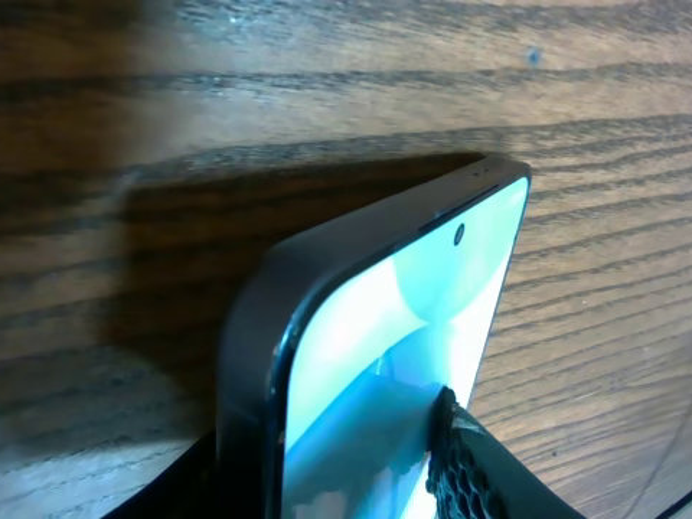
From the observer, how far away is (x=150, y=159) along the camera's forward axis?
0.07 meters

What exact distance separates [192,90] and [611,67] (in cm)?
8.7

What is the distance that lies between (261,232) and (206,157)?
15 millimetres

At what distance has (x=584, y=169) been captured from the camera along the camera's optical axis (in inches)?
4.32

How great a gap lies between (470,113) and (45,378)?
0.281 feet

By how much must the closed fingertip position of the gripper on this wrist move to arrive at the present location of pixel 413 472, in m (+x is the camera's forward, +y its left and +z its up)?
(0.001, -0.014, -0.010)

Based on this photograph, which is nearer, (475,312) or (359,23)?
(359,23)

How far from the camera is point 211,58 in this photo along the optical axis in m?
0.06

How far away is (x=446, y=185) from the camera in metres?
0.08

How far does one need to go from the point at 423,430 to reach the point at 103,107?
0.08 meters

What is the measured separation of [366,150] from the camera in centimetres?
8.1

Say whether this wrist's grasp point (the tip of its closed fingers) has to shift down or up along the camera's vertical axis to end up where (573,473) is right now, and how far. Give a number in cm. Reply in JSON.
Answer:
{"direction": "down", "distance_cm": 5.5}

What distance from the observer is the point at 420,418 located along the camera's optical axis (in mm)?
91

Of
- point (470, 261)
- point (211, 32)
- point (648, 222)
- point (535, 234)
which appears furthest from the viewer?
point (648, 222)

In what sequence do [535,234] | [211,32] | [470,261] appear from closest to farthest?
[211,32]
[470,261]
[535,234]

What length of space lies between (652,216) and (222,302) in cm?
12.2

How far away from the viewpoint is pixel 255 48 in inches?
2.61

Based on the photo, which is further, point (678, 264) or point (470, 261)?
point (678, 264)

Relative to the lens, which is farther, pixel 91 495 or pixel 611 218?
pixel 611 218

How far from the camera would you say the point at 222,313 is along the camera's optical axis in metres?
0.08

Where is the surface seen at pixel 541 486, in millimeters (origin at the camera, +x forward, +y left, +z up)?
(62, -26, -30)

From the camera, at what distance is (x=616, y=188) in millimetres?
118

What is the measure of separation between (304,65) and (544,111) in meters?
0.05

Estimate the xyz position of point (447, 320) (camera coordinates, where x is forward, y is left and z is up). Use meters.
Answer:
(0.087, -0.019, -0.011)

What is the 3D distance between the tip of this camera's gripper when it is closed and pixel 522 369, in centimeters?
6.6

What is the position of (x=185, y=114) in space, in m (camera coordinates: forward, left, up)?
(0.066, 0.023, 0.020)

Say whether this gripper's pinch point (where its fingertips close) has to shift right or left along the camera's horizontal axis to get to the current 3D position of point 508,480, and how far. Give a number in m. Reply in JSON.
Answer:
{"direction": "right", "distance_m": 0.022}
